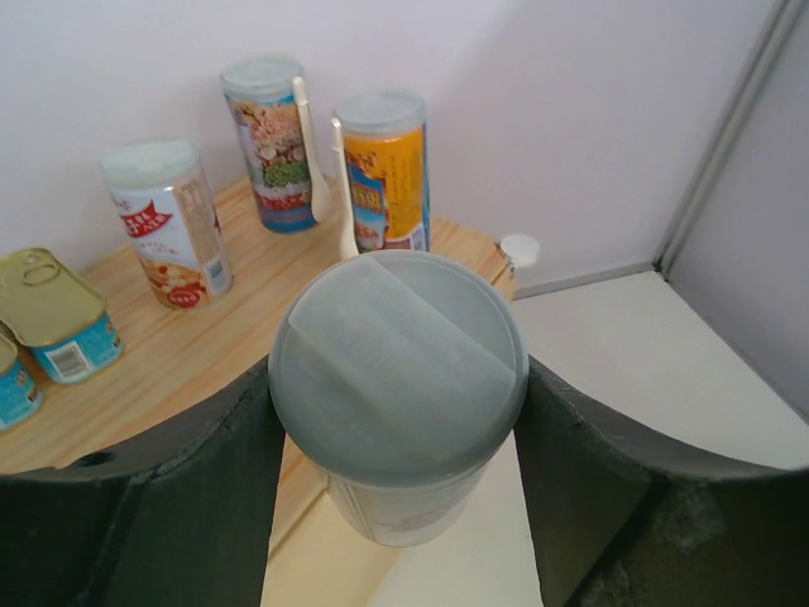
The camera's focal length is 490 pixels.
[request] In the real world, how long is the red-white can located at <171, 221>? (in centimetres)
[reply] 13 cm.
[request] Could you work out the distance between the light-wood plank counter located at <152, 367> and the orange-labelled can located at <386, 171>? (in centimetres)
[reply] 22 cm.
[request] need width of the red-white can located at <171, 221>
(in centimetres)
[reply] 6 cm.
[request] Where along the depth axis is the red-white can located at <171, 221>, counting from the camera? (in centimetres)
[reply] 34 cm.
